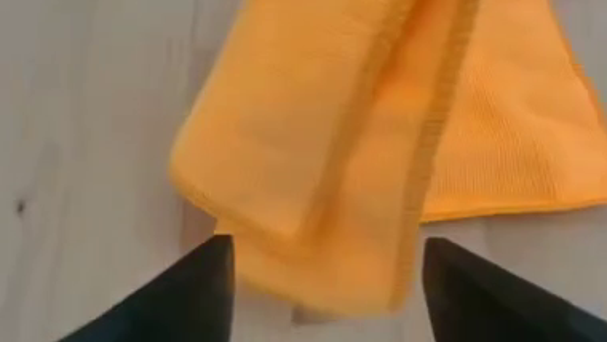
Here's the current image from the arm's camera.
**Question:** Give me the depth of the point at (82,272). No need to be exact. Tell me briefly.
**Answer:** Around 8 inches.

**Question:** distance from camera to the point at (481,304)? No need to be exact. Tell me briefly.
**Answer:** Around 3 inches.

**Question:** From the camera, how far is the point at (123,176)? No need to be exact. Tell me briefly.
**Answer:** Looks like 9 inches.

